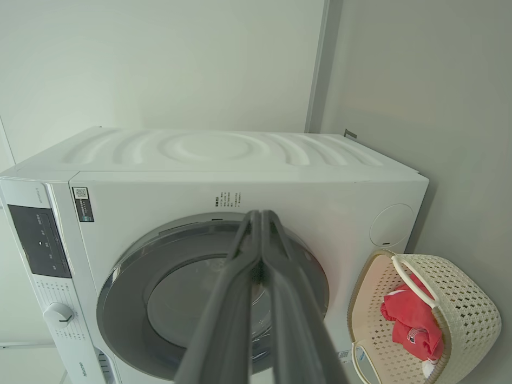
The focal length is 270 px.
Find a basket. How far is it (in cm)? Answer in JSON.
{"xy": [464, 310], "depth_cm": 36.0}
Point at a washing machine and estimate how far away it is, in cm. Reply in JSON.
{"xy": [128, 202], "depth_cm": 40.9}
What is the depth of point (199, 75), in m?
0.87
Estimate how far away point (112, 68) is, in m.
0.82
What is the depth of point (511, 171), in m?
0.39
